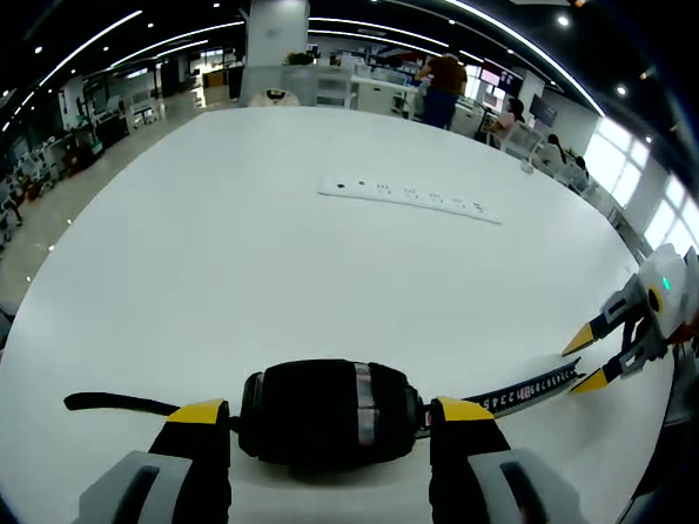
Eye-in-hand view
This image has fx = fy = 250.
Question: Say the depth of the tape measure seen at (307, 394).
Answer: The estimated depth of the tape measure seen at (307, 394) from the camera is 2.9 inches.

Question: What's the camera's distance to the surface at (326, 140)?
Answer: The surface at (326, 140) sits 18.6 inches from the camera.

Question: Tell me the distance from the viewpoint to the surface at (484, 361).
Answer: From the lens, the surface at (484, 361) is about 7.2 inches away.

Question: Which is at a greater distance from the camera, the surface at (318, 187) or the surface at (461, 289)?
Answer: Between the surface at (318, 187) and the surface at (461, 289), the one lying at greater depth is the surface at (318, 187).

Question: the surface at (341, 271) further than 4.4 inches from cam
True or false?
Answer: True.

Question: Depth of the surface at (135, 358) from the viewer?
Answer: Measured from the camera, the surface at (135, 358) is 5.2 inches away.

Question: Camera-to-surface at (237, 286) range?
Answer: Relative to the camera, the surface at (237, 286) sits at a depth of 7.9 inches.

